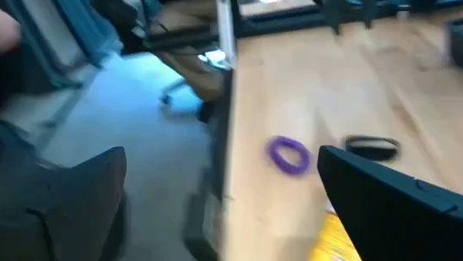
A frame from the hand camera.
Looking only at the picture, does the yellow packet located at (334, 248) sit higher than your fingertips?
No.
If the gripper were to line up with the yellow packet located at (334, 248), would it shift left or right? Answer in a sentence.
To reach the yellow packet located at (334, 248), the hand has to go right.
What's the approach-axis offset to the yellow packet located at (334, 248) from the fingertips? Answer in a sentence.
The along-axis distance from the fingertips to the yellow packet located at (334, 248) works out to 0.081 metres.
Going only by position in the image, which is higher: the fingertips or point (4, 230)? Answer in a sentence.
The fingertips are higher in the image.
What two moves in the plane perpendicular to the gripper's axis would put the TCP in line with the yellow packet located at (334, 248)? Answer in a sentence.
To line the gripper up with the yellow packet located at (334, 248) in its own frame, it should move 0.103 metres to the right and 0.139 metres down.
